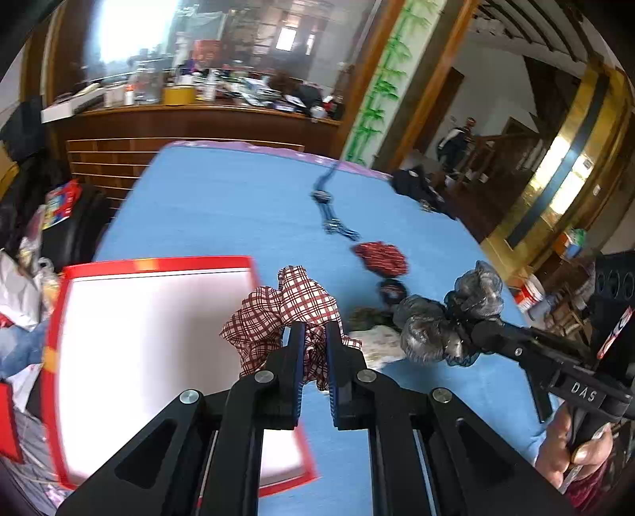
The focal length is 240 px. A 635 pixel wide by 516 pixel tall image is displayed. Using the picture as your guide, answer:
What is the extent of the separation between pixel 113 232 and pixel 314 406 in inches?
15.16

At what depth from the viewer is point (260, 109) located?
62.1 centimetres

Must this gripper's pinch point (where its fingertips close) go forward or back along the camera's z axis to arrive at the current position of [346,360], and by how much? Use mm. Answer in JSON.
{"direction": "back", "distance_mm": 41}

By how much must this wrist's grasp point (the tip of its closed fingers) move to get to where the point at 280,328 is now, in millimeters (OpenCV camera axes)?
(-20, 1, 6)

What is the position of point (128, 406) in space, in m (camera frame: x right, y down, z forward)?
(-0.182, 0.137, 0.154)

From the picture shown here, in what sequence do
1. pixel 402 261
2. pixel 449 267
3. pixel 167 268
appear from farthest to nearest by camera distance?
1. pixel 449 267
2. pixel 402 261
3. pixel 167 268

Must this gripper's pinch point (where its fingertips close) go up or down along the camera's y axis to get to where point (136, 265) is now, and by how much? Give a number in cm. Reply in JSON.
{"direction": "up", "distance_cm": 3.5}

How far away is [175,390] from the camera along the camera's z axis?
0.612 feet

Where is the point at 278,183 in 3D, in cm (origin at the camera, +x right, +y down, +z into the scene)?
(-7.9, -17.4, 49.7)

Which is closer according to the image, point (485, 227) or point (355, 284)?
point (355, 284)

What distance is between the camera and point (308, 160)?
0.620 m

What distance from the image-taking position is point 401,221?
556 millimetres

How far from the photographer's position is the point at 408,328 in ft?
0.586

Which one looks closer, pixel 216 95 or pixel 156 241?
pixel 156 241

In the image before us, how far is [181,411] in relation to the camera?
5.7cm

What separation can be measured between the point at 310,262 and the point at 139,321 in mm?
255

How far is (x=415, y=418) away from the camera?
6.3 centimetres

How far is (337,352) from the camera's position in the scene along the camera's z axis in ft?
0.307

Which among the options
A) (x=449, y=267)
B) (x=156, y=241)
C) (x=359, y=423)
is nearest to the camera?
(x=359, y=423)

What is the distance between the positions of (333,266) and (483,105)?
5.267 meters

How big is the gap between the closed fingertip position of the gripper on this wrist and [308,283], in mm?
26

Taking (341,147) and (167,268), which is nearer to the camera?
(167,268)

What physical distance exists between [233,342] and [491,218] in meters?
3.069

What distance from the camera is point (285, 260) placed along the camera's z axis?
36.2 cm

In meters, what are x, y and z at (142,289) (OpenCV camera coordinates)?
(-0.210, 0.029, 0.241)

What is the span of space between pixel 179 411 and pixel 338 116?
0.878 meters

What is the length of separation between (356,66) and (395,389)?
36.20 inches
